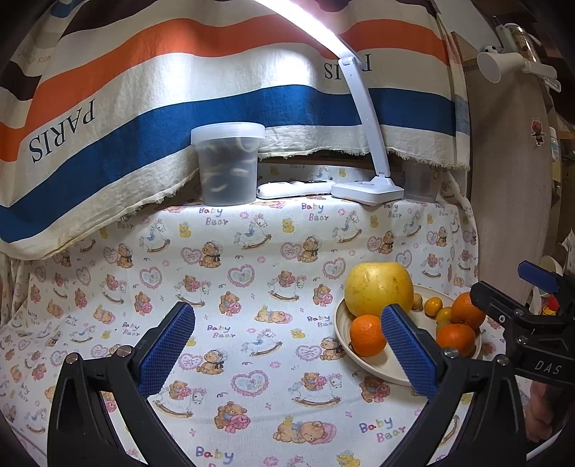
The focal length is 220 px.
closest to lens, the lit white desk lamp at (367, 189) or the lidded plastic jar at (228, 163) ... The lidded plastic jar.
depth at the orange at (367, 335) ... 193 millimetres.
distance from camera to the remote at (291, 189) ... 329 millimetres.
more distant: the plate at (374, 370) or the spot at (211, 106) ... The spot at (211, 106).
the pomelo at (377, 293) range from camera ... 218 millimetres.
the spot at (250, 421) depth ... 137 millimetres.
